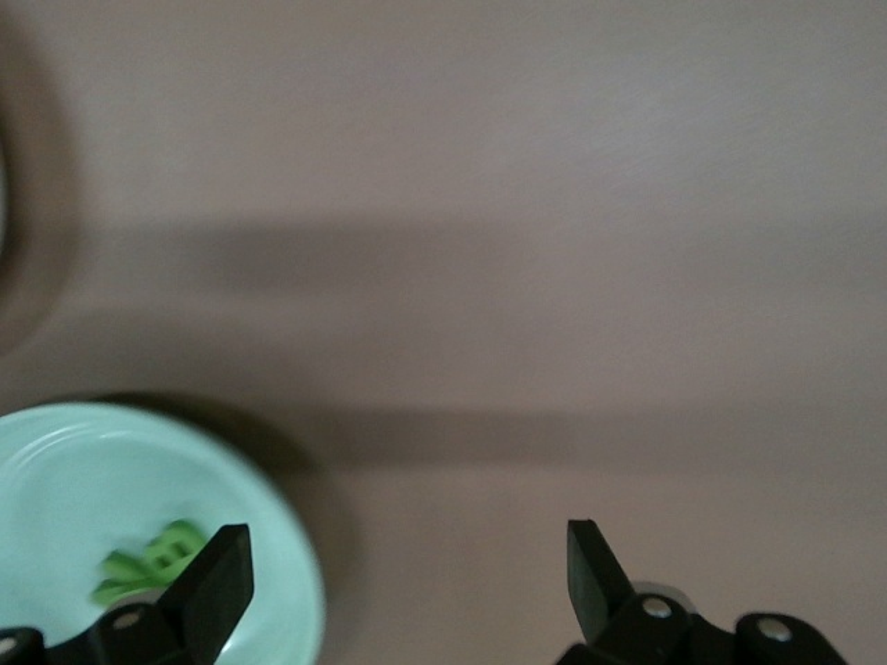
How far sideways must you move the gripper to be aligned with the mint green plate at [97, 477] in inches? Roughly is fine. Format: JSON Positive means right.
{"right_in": -6}

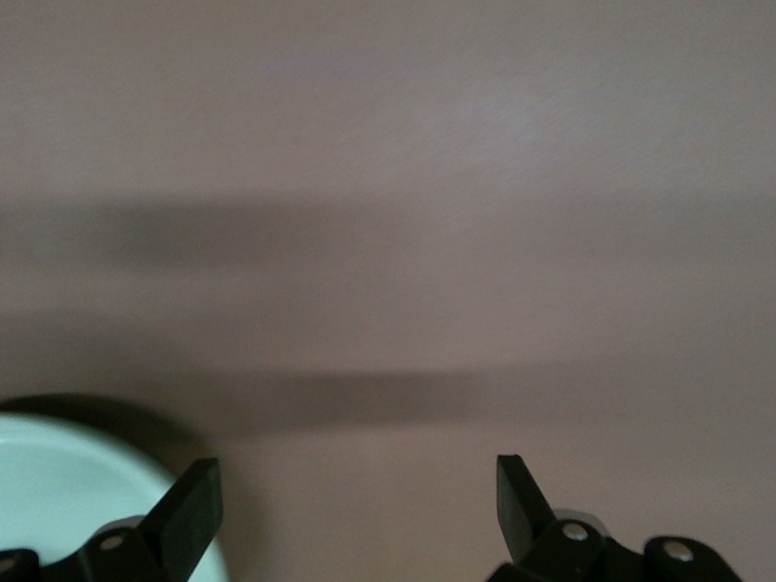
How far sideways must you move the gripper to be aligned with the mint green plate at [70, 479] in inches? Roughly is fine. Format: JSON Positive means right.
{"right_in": -6}

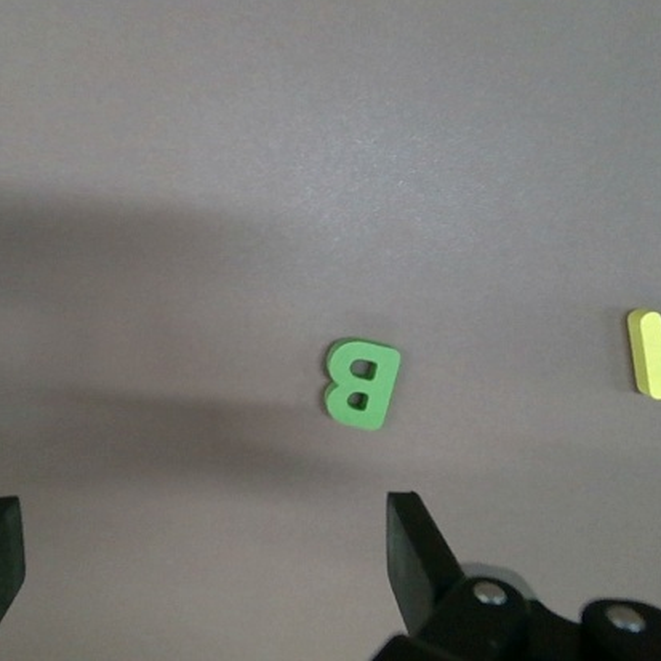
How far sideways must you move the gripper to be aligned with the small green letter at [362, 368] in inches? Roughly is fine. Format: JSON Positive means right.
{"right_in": 2}

